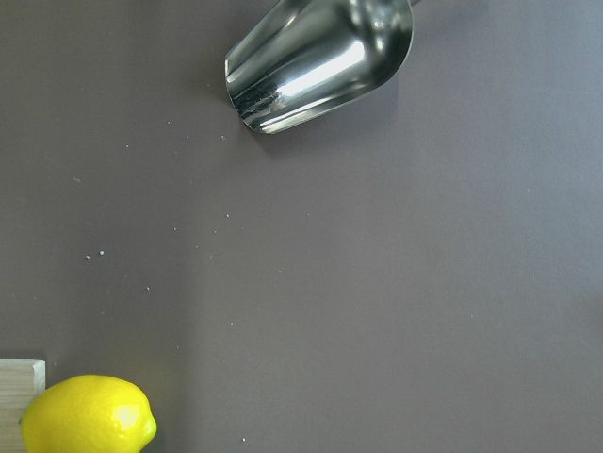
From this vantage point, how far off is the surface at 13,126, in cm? Close to 34.1 centimeters.
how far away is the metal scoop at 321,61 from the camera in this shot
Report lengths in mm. About 332 millimeters.
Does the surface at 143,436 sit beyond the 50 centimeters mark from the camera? No.
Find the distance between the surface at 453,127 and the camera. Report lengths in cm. Roughly 36.7 centimeters.
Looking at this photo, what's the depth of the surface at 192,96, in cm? It's 35.2 centimeters away.
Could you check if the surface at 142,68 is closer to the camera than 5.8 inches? No.
